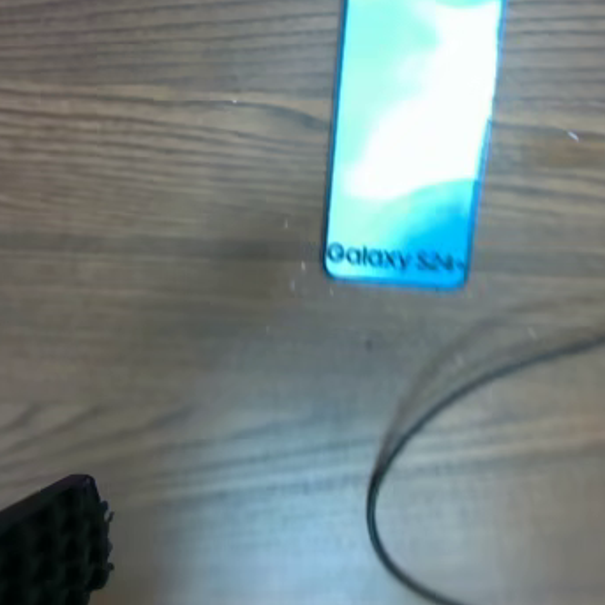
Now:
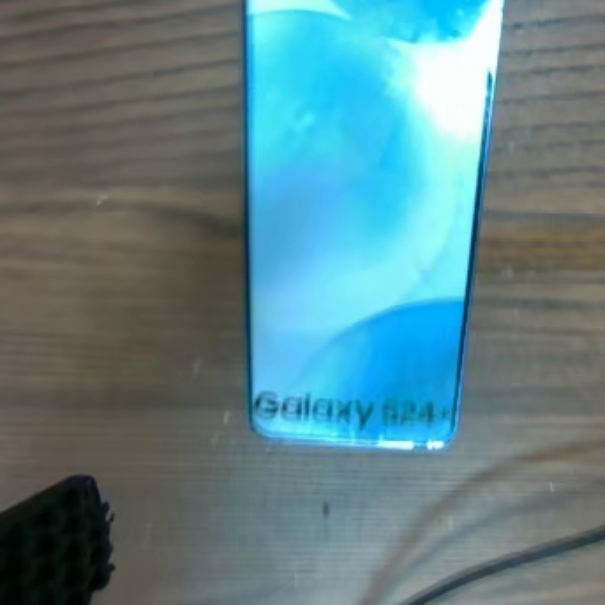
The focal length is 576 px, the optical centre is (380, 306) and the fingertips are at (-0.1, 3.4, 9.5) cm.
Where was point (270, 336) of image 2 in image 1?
[345, 202]
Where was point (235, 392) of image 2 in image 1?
[311, 247]
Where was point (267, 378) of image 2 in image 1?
[337, 233]
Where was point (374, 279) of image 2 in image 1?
[422, 162]
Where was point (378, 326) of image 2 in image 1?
[420, 196]
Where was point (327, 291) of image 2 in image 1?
[387, 169]
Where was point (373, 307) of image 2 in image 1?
[418, 182]
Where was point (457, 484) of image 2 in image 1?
[464, 326]
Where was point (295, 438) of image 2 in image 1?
[354, 279]
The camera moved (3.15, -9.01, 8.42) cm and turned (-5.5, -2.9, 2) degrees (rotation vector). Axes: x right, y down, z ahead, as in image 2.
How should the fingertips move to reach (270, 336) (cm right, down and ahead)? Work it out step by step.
Match in image 1: (345, 202)
Lens distortion: small
Corrected for the turn = (345, 202) rotated by (5.5, 2.9, -2) degrees = (369, 145)
Shift in y = 145 - 336 = -191 px
Pixels from centre = 145 - 306 = -161 px
Depth = (focal length × move down - pixels from centre × move ahead) / shift = (576 × (-9.01) - (-161) × 8.42) / (-191) = (-5189.76 - (-1355.62)) / (-191) = -3834.14 / (-191) = 20.1 cm
Right of the camera = (x - centre x) × depth / focal length = (270 - 380) × 20.1 / 576 = -3.8 cm
Down from the camera = (y - centre y) × depth / focal length = (336 - 306) × 20.1 / 576 = 1.0 cm
From the fingertips = (right, down, depth) - fingertips = (-3.8, 1.0, 20.1) - (-0.1, 3.4, 9.5) = (-3.7, -2.4, 10.6) cm
Between the fingers? no
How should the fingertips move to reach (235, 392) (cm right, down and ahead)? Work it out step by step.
Match in image 1: (311, 247)
Lens distortion: small
Corrected for the turn = (311, 247) rotated by (5.5, 2.9, -2) degrees = (337, 193)
Shift in y = 193 - 392 = -199 px
Pixels from centre = 193 - 306 = -113 px
Depth = (focal length × move down - pixels from centre × move ahead) / shift = (576 × (-9.01) - (-113) × 8.42) / (-199) = (-5189.76 - (-951.46)) / (-199) = -4238.3 / (-199) = 21.3 cm
Right of the camera = (x - centre x) × depth / focal length = (235 - 380) × 21.3 / 576 = -5.4 cm
Down from the camera = (y - centre y) × depth / focal length = (392 - 306) × 21.3 / 576 = 3.2 cm
From the fingertips = (right, down, depth) - fingertips = (-5.4, 3.2, 21.3) - (-0.1, 3.4, 9.5) = (-5.3, -0.2, 11.8) cm
Between the fingers? no
